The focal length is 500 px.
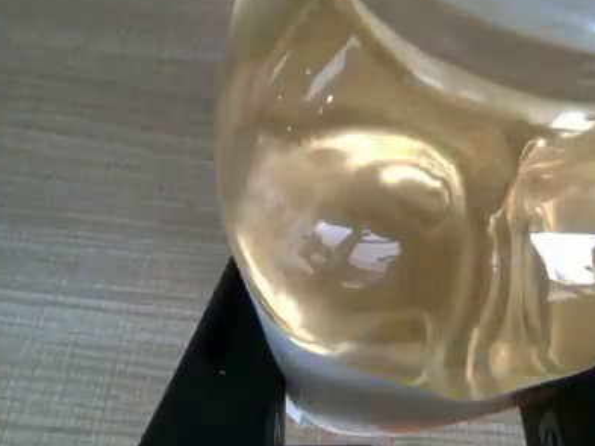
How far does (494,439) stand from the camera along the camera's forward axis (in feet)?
0.566

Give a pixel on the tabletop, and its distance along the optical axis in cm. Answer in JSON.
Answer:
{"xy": [14, 192], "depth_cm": 21.1}

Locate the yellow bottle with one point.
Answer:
[468, 223]

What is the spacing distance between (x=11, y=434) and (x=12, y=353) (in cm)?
2.8

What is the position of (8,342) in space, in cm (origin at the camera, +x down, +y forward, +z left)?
(4.3, 18.7, 10.3)

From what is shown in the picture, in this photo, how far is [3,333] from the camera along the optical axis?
18.9cm

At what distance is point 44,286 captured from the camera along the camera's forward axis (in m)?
0.196

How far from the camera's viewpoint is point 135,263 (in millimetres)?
199

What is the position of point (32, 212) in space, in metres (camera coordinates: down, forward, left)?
(-0.004, 0.208, 0.104)

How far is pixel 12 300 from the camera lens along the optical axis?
0.193m

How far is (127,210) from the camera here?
20.8cm

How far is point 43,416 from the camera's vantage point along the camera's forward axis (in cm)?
17.7

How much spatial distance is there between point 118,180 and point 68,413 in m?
0.091

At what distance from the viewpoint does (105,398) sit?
0.179m

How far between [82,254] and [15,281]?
25mm

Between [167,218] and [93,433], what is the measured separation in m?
0.083
